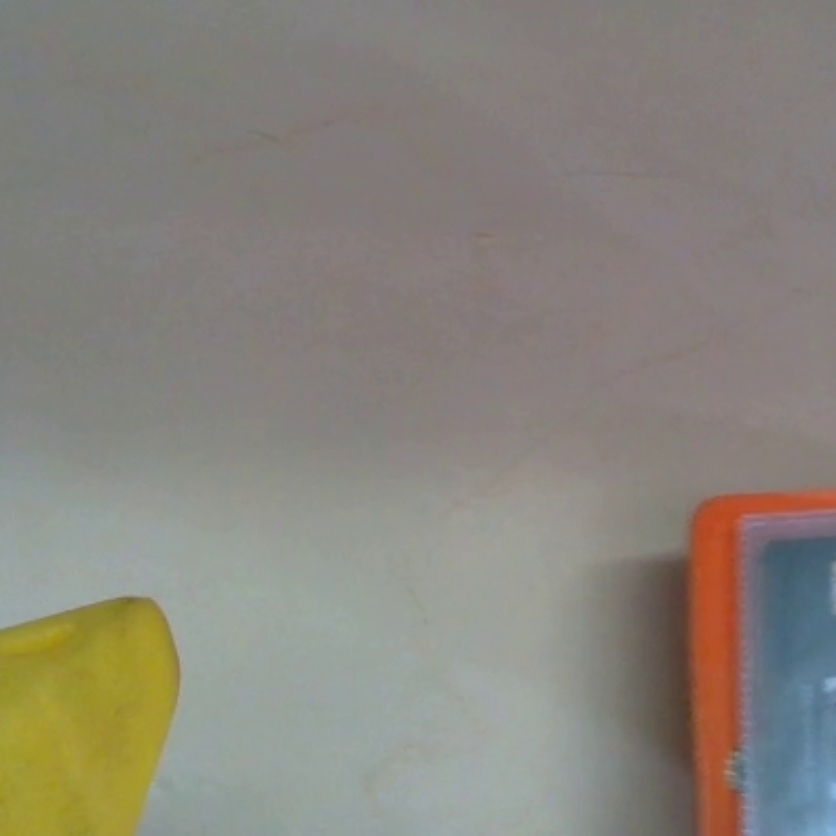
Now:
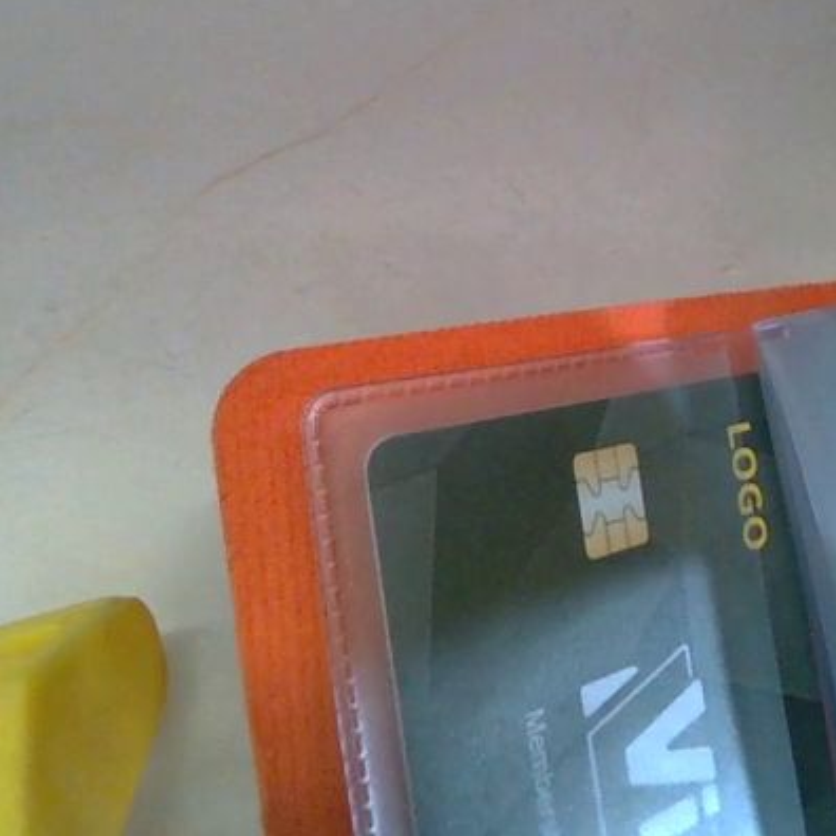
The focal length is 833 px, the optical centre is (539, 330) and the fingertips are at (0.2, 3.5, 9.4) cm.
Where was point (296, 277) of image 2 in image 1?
[658, 433]
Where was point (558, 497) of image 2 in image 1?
[826, 581]
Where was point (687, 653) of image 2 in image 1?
out of view
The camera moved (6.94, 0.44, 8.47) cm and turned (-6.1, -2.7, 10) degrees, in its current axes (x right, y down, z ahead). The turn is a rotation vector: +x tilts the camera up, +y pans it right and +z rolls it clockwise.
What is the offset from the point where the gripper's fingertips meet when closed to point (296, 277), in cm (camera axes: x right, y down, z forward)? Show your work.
Same point in image 1: (658, 433)
Lens distortion: small
Without the rotation = (658, 433) rotated by (6.1, 2.7, -10) degrees = (706, 319)
Parallax in x = 706 - 296 = 410 px
Pixels from centre = 706 - 539 = 167 px
Depth = (focal length * move right - pixels from centre * move ahead) / parallax = (833 * 6.94 - 167 * 8.47) / 410 = (5781.02 - 1414.49) / 410 = 4366.53 / 410 = 10.7 cm
Right of the camera = (x - centre x) * depth / focal length = (296 - 539) * 10.7 / 833 = -3.1 cm
Down from the camera = (y - centre y) * depth / focal length = (277 - 330) * 10.7 / 833 = -0.7 cm
Offset = (right, down, depth) - fingertips = (-3.1, -0.7, 10.7) - (0.2, 3.5, 9.4) = (-3.3, -4.2, 1.3) cm
If I closed now, would that point be between the fingertips? no
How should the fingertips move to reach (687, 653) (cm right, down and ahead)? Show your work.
Same point in image 1: out of view, so can't triangulate
Depth ~ 9.9 cm
Right of the camera = (x - centre x) * depth / focal length = (687 - 539) * 9.9 / 833 = 1.8 cm
Down from the camera = (y - centre y) * depth / focal length = (653 - 330) * 9.9 / 833 = 3.8 cm
Offset = (right, down, depth) - fingertips = (1.8, 3.8, 9.9) - (0.2, 3.5, 9.4) = (1.6, 0.3, 0.5) cm
If I closed now, would that point be between the fingertips? yes
